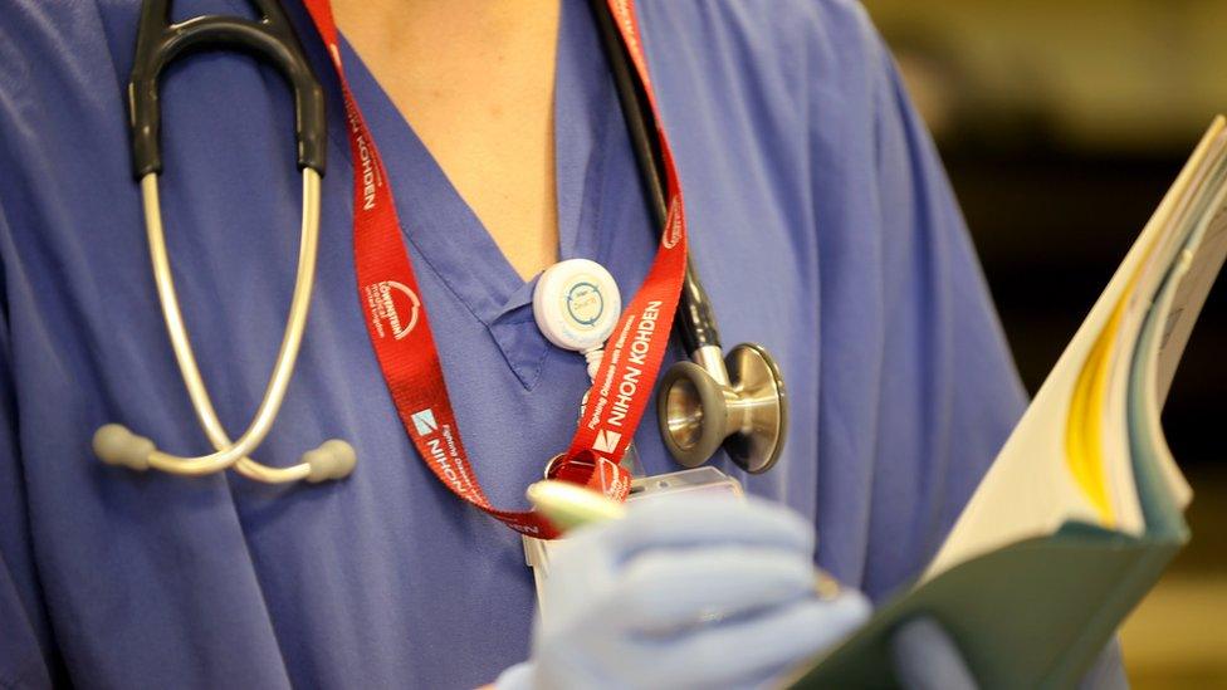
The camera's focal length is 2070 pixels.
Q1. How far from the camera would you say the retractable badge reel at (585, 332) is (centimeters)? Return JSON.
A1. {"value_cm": 85.1}

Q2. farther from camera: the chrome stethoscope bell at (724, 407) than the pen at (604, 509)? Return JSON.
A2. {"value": true}

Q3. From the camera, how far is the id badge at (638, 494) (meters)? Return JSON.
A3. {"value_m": 0.815}

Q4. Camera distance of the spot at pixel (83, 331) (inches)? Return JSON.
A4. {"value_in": 31.0}

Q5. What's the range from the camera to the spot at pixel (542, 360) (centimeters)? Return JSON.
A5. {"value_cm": 85.2}

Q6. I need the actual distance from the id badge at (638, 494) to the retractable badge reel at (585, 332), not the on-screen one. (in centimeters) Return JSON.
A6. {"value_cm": 7.6}

